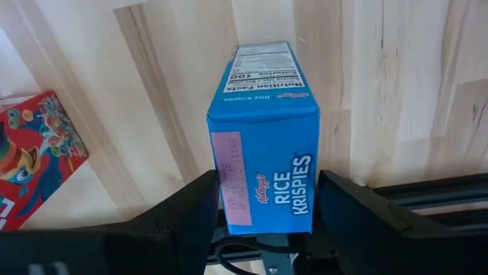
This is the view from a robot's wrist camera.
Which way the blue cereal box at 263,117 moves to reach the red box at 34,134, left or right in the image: left.
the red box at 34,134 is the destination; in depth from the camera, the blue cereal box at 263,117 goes farther
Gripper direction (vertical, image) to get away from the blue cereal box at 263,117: down.
